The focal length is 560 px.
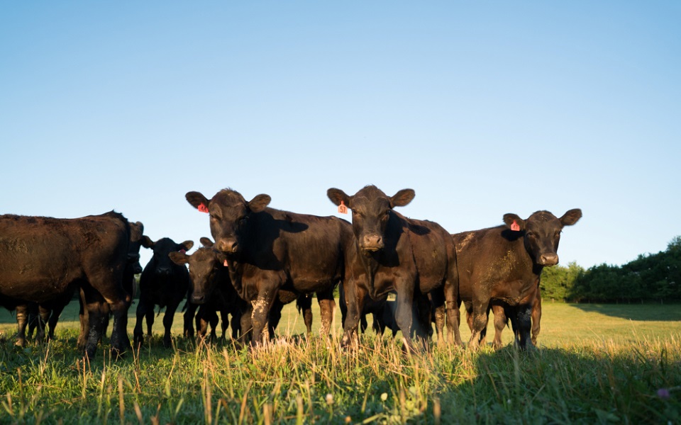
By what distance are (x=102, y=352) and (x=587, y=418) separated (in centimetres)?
893

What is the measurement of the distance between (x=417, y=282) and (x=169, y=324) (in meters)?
6.33

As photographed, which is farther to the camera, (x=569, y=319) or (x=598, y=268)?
(x=598, y=268)

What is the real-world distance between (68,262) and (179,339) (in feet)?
18.8

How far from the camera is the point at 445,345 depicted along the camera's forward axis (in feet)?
26.5

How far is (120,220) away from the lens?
9.52 meters

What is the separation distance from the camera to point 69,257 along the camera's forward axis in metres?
8.38

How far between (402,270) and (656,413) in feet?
18.6

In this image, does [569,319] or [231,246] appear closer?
[231,246]

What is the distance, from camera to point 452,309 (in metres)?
10.9

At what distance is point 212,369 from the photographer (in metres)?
5.48

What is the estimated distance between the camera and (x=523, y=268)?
1056 cm

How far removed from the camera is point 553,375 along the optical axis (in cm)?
466

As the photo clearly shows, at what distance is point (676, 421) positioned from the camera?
3.28 m

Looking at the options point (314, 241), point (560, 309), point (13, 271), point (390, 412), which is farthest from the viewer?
point (560, 309)

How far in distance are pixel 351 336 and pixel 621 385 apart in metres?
4.96

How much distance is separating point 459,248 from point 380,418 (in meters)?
8.34

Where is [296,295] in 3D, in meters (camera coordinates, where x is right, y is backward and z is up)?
(-0.81, -10.41, -1.56)

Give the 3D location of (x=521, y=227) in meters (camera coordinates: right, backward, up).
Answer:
(3.53, -10.90, -0.30)

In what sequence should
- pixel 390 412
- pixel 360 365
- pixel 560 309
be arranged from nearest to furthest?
pixel 390 412 → pixel 360 365 → pixel 560 309

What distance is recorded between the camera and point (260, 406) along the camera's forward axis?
414 cm

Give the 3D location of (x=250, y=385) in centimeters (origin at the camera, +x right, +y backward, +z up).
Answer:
(-72, -441, -137)

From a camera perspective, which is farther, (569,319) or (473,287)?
(569,319)
